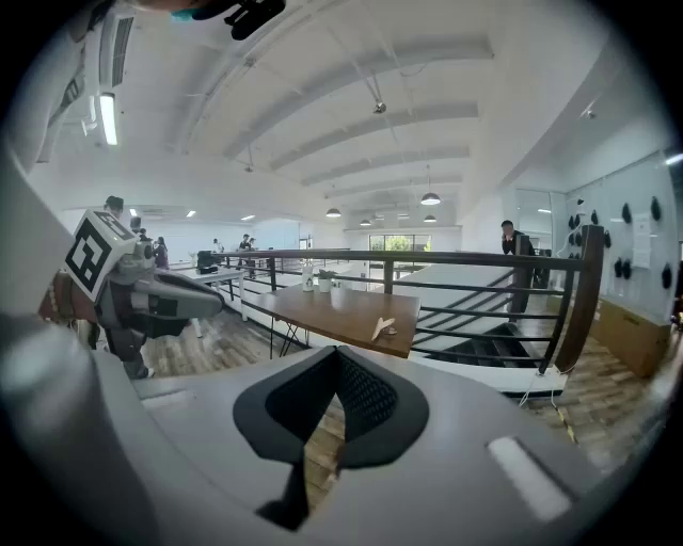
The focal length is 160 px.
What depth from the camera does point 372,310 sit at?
30.46 inches

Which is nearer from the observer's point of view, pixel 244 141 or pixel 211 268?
pixel 211 268

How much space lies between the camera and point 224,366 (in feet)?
3.88

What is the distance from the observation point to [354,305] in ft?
2.81

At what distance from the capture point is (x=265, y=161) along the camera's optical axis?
151.35 inches

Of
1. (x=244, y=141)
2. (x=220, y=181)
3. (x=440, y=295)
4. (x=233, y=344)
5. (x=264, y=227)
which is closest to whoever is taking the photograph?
(x=233, y=344)

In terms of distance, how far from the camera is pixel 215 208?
12.618 feet

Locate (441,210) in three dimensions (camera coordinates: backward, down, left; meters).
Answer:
(-5.179, -2.103, -3.785)

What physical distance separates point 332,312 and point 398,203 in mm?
6024

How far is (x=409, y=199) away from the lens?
17.877ft

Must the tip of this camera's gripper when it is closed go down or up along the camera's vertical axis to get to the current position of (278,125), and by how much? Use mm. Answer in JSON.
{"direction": "up", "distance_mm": 2972}

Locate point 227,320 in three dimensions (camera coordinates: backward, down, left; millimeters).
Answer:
(-2132, 814, 1699)

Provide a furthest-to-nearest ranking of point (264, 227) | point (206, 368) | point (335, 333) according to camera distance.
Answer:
point (264, 227), point (206, 368), point (335, 333)

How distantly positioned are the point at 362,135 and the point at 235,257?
3.69 metres

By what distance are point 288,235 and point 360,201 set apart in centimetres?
303.4

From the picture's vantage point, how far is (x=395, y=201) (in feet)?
18.56

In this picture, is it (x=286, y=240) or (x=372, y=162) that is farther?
(x=286, y=240)

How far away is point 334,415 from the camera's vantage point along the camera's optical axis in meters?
0.88

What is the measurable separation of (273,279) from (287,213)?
12.620 ft

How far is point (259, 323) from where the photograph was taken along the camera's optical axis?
204.6 cm

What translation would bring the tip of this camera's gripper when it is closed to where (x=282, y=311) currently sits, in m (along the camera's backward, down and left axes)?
(-0.660, 0.169, 0.274)

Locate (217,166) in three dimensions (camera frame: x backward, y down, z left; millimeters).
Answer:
(-3258, -2675, 3215)

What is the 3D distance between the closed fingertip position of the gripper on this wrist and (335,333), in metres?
0.50

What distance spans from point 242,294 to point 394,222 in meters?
5.62

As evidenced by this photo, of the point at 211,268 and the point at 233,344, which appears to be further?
the point at 211,268

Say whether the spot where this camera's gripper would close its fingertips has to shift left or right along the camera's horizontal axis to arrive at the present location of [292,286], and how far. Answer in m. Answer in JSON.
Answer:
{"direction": "left", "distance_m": 0.366}

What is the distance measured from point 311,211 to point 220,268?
13.205 feet
